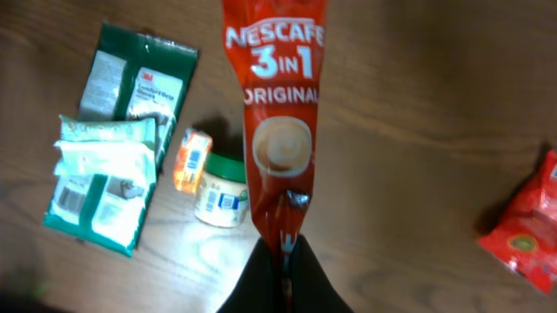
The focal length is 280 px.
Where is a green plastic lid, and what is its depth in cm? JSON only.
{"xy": [227, 169], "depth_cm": 33.2}
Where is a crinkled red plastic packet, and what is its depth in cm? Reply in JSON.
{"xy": [273, 31], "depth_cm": 8.3}
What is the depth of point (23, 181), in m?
0.408
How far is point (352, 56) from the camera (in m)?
0.380
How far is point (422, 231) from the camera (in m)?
0.392
